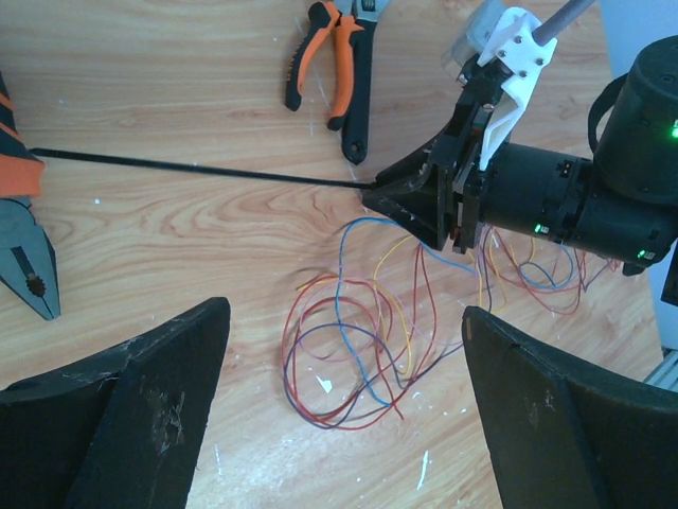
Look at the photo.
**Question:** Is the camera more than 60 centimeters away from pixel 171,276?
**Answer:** nope

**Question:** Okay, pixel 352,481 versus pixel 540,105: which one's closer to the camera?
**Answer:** pixel 352,481

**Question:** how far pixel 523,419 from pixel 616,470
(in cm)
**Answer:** 3.3 centimeters

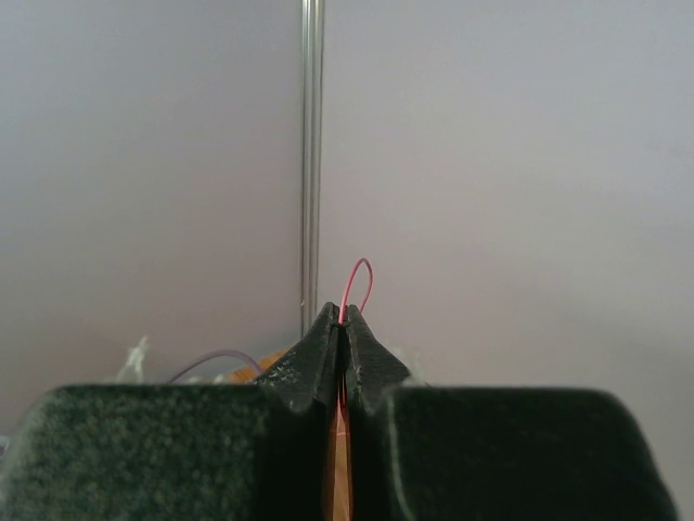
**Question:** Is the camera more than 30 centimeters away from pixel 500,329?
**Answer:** yep

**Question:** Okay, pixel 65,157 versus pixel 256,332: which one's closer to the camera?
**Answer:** pixel 65,157

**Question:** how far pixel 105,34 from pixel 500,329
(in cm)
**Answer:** 74.9 centimeters

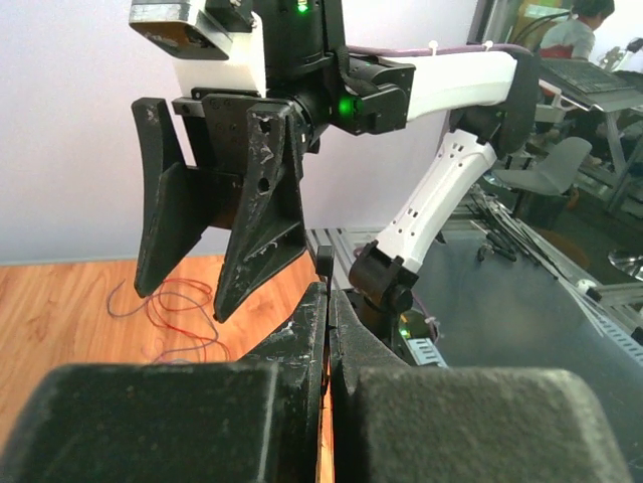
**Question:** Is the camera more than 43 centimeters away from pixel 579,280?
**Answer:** yep

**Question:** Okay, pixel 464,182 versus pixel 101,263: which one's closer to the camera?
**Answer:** pixel 464,182

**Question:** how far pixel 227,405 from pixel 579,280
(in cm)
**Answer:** 94.5 centimeters

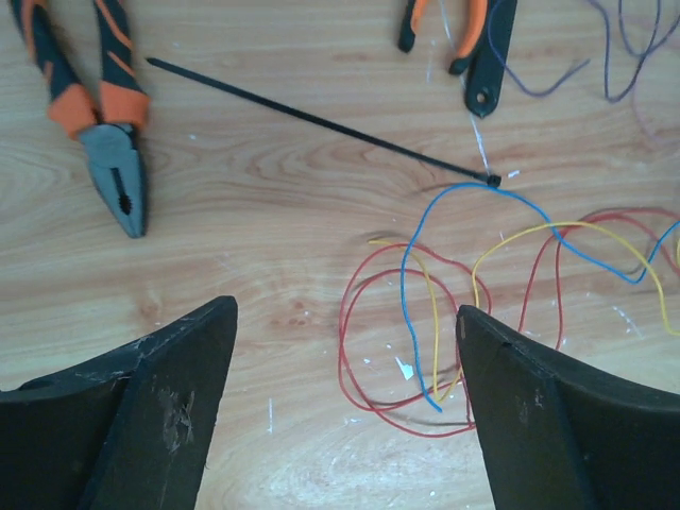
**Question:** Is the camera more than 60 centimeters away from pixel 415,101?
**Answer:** nope

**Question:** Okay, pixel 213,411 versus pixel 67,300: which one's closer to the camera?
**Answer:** pixel 213,411

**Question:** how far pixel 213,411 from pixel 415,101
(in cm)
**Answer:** 24.4 centimeters

